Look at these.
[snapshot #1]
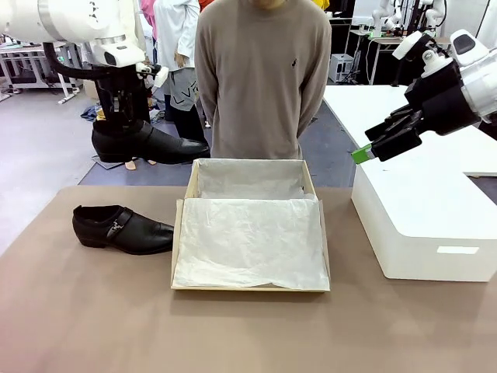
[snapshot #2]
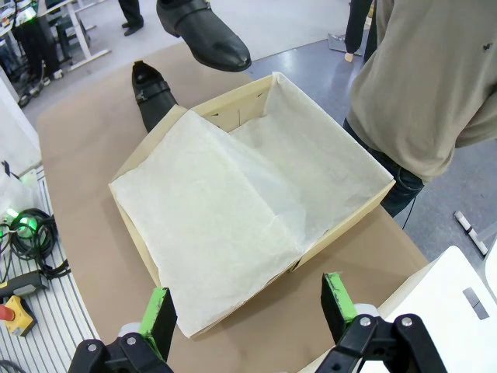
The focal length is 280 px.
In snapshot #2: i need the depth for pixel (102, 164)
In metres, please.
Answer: About 0.630 m.
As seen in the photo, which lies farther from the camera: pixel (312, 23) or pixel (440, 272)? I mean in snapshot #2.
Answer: Pixel (312, 23).
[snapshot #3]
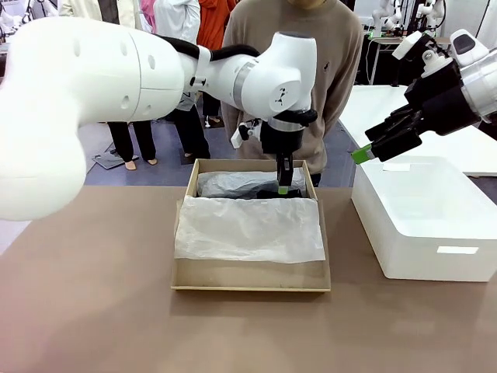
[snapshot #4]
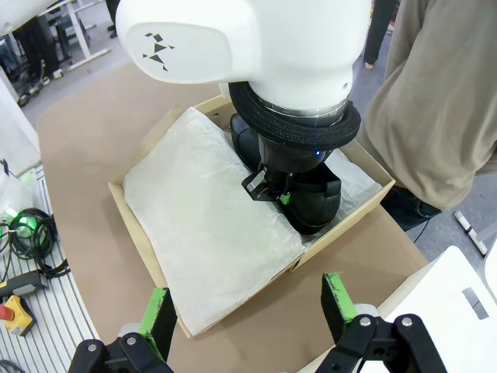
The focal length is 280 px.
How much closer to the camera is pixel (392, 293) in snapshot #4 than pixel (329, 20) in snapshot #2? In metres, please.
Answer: 1.648 m.
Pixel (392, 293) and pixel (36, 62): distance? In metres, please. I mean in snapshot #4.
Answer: About 2.846 m.
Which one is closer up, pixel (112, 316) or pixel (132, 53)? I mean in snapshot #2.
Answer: Pixel (112, 316).
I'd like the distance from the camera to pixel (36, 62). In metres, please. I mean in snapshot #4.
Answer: About 1.817 m.
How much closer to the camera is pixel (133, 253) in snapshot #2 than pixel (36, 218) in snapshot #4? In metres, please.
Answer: 0.206 m.
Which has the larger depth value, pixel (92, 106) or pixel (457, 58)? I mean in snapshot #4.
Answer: Pixel (92, 106).
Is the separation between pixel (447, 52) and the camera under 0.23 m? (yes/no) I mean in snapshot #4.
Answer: No.
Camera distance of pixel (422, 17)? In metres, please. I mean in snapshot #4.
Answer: About 0.348 m.
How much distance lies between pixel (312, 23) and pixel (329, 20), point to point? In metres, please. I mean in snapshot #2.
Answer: About 0.172 m.
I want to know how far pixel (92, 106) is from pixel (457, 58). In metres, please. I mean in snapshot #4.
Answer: About 0.907 m.
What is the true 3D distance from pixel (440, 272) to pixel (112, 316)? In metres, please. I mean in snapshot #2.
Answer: About 0.548 m.
